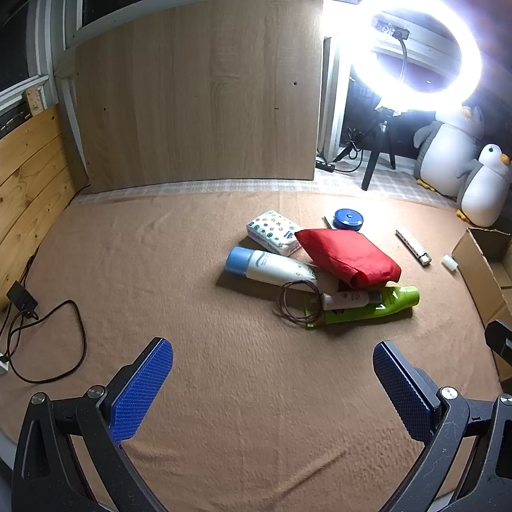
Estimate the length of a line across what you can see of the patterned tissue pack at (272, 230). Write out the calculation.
Physical size ≈ 8.2 cm
Opposite edges: (255, 217), (298, 249)
Apparent size = √((298 − 255)² + (249 − 217)²) = 54 px
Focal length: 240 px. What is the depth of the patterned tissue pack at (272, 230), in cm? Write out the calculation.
Distance from the camera = focal length × physical size / apparent size = 240 × 8.2 / 54 = 36.4 cm
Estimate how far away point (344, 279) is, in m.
0.265
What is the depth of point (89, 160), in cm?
48.3
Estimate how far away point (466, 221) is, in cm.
43.2
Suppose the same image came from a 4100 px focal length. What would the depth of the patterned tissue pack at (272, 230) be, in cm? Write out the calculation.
Distance from the camera = focal length × physical size / apparent size = 4100 × 8.2 / 54 = 622.6 cm
